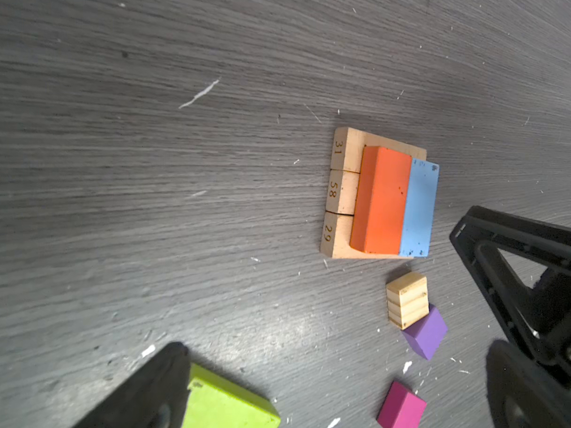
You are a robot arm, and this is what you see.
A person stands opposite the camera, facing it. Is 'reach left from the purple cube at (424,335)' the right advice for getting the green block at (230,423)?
no
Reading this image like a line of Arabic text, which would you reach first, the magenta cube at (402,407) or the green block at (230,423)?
the magenta cube
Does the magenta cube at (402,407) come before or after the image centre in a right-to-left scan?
before
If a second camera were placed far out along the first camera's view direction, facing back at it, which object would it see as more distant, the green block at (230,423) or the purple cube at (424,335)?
the green block
